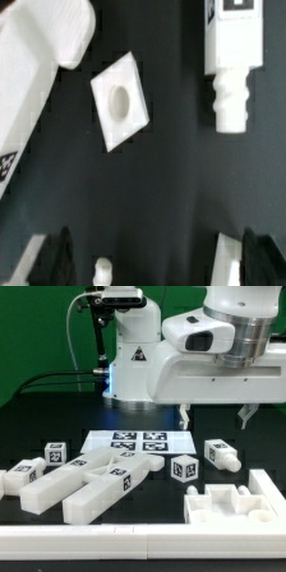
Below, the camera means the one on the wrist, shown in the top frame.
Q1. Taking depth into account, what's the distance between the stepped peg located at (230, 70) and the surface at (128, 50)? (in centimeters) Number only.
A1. 8.0

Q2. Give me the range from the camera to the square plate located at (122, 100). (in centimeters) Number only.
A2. 14.8

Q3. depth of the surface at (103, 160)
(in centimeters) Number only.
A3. 17.4

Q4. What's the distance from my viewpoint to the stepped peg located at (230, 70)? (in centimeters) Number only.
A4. 13.9

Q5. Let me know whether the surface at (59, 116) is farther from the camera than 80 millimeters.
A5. yes

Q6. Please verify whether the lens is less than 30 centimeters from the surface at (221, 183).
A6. yes

